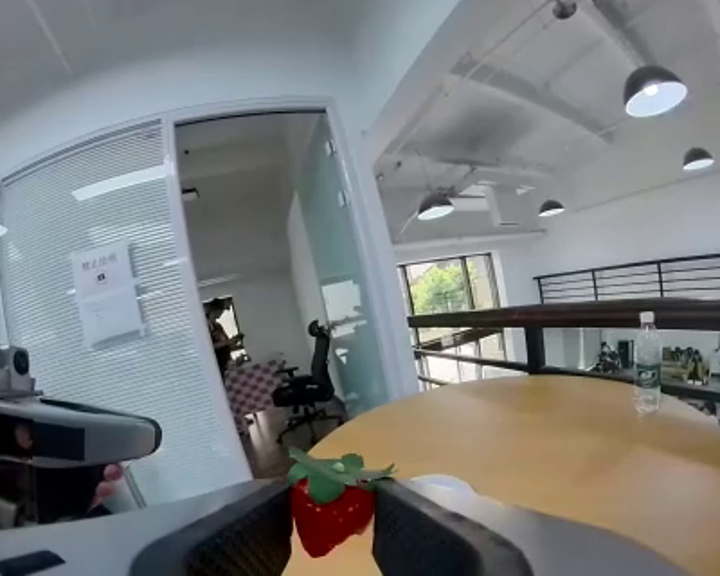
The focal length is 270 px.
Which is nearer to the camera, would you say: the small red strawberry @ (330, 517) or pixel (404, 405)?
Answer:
the small red strawberry @ (330, 517)
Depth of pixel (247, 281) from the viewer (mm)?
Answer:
4205 mm
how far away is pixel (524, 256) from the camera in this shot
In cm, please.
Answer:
631.5 cm
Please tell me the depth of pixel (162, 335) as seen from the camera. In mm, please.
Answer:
1106 mm
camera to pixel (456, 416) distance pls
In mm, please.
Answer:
700 mm
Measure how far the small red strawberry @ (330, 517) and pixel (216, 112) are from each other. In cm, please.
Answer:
187.8 cm
